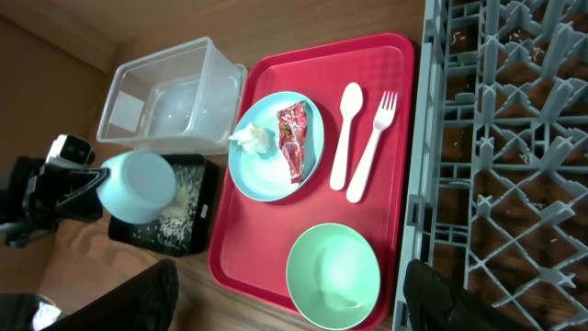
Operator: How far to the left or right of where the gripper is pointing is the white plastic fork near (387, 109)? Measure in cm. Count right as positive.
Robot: +12.9
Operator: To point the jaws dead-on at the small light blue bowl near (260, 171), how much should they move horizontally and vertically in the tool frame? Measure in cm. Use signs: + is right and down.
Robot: [-5.4, +14.6]
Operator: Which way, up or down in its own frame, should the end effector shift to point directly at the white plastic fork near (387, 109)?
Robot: down
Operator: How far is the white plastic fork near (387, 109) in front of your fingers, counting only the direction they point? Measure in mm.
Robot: 329
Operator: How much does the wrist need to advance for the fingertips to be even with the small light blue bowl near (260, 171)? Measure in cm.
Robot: 37.7
